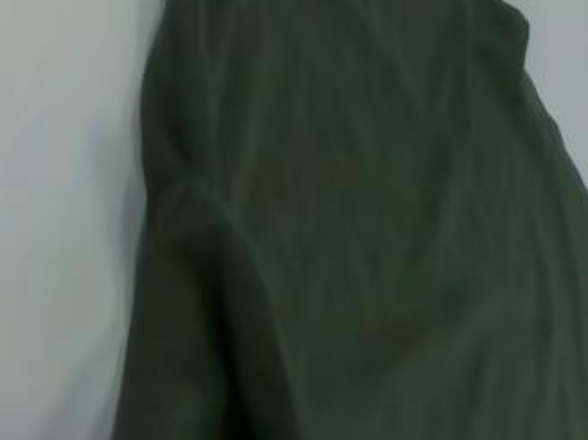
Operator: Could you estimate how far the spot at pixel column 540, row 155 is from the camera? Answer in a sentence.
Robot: The spot at pixel column 540, row 155 is at a depth of 67.0 cm.
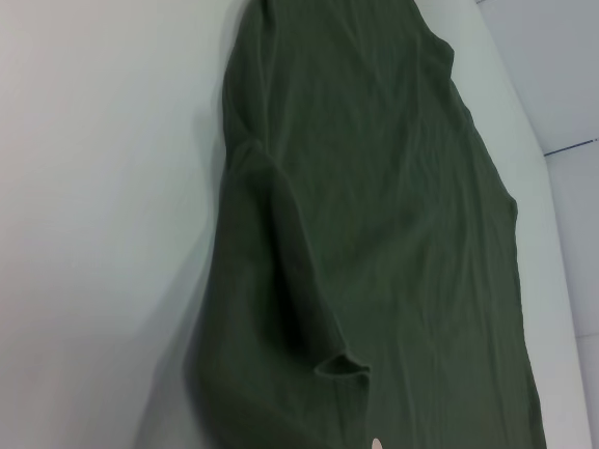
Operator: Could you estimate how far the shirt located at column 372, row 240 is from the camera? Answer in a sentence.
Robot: The shirt located at column 372, row 240 is at a depth of 39.2 cm.
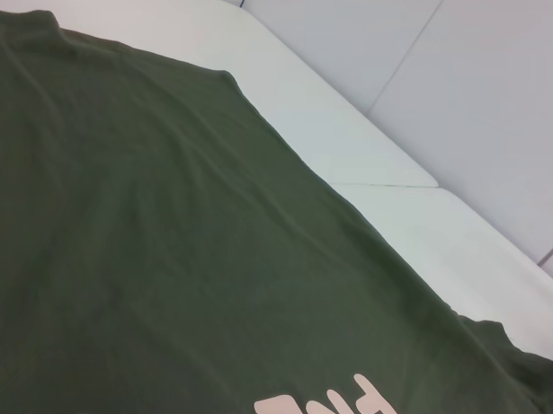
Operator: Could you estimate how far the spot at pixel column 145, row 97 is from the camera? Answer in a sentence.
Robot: The spot at pixel column 145, row 97 is at a depth of 54.1 cm.
